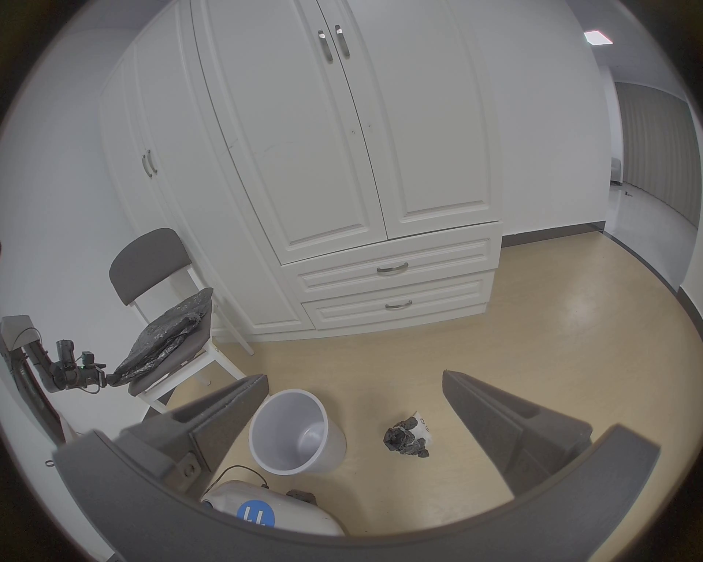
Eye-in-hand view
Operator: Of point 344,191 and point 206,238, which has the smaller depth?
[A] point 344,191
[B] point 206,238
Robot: A
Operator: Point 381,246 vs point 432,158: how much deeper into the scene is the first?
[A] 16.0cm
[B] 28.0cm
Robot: A
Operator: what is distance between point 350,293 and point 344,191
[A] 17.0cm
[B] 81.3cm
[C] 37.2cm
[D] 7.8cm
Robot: C
